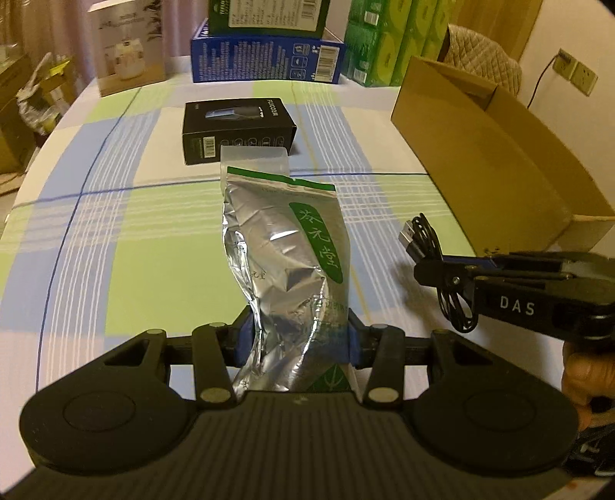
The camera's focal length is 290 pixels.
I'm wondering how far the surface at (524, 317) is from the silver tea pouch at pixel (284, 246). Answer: 121 mm.
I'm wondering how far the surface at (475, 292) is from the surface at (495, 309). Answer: 16 mm.
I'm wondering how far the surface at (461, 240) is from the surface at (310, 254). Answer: 249 mm.
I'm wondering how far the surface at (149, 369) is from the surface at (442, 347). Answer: 89 mm.
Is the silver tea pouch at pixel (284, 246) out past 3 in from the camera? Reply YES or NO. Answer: YES.
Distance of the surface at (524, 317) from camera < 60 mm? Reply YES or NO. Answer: NO.
